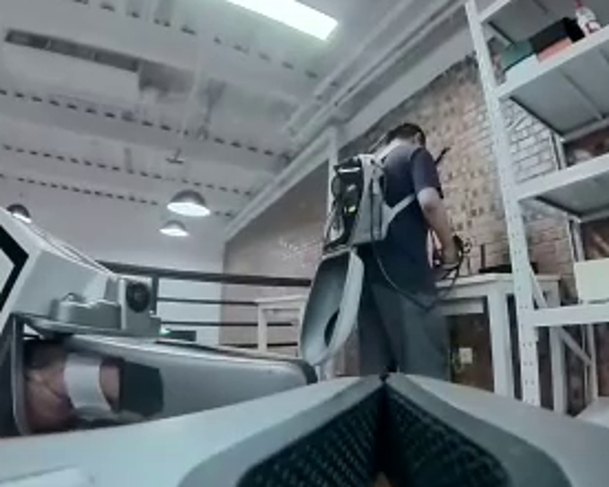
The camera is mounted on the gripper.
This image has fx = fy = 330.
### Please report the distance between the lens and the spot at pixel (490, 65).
That's 102.6 cm.

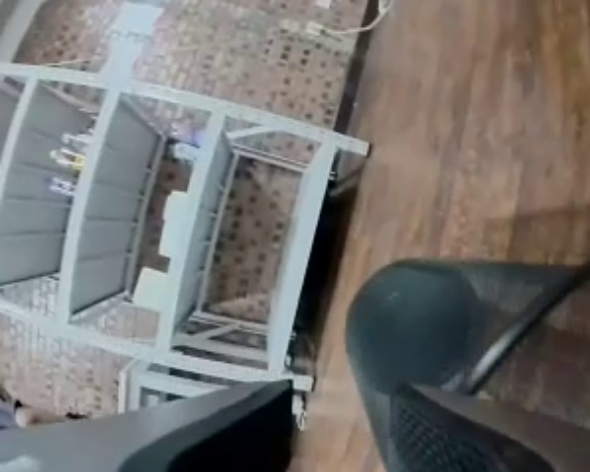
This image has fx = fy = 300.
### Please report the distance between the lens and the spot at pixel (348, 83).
That's 156.2 cm.

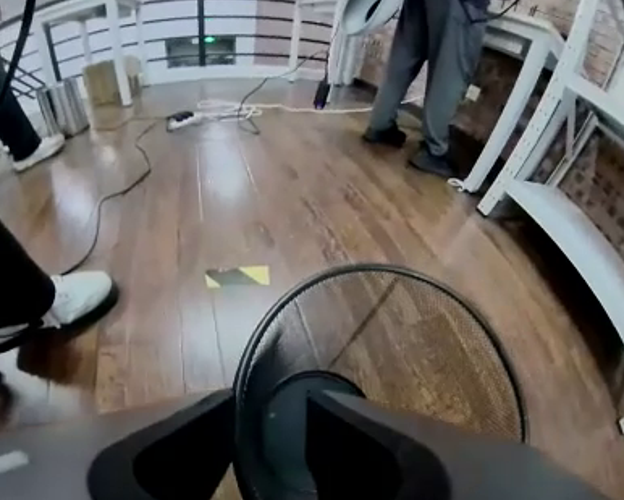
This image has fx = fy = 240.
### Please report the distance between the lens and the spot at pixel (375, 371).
That's 42.1 cm.

